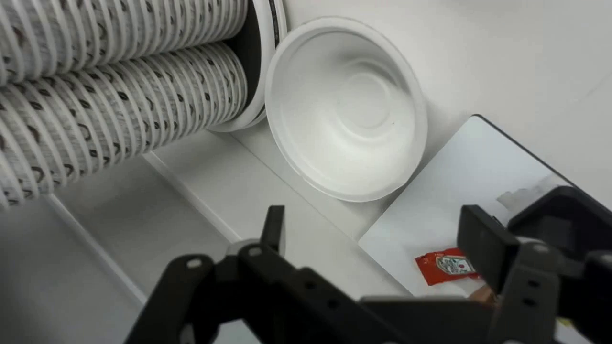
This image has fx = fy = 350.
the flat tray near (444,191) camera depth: 0.315 meters
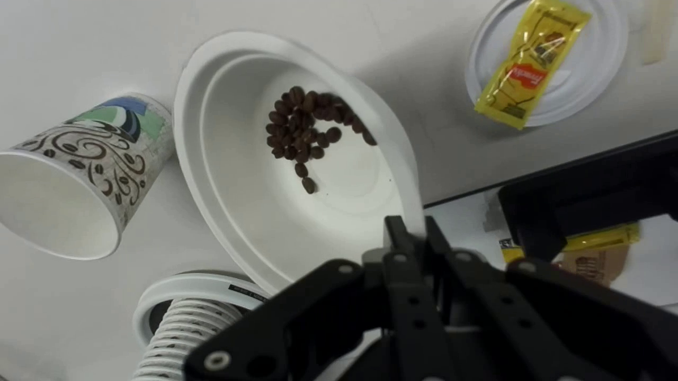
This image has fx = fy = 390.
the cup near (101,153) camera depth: 0.241 meters
